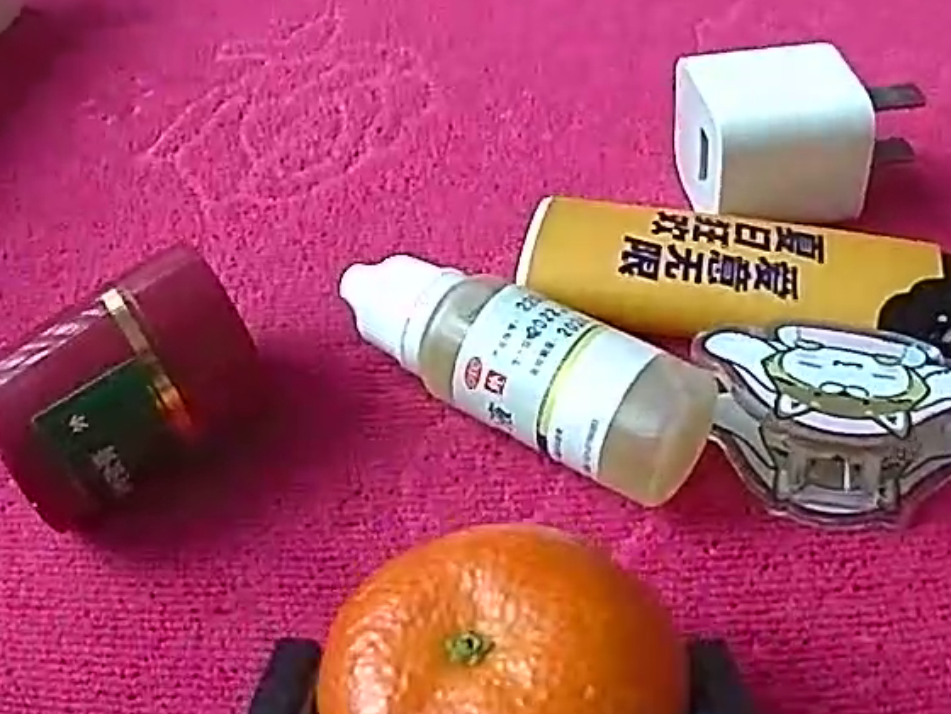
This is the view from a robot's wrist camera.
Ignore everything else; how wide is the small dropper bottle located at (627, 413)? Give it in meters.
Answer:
My estimate is 0.019 m.
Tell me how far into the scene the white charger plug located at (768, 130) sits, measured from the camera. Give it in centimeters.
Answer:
Roughly 16.1 cm from the viewpoint.
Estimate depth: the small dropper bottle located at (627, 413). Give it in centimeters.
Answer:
About 13.5 cm.
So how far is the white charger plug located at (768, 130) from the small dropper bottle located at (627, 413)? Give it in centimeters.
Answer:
Close to 5.8 cm.
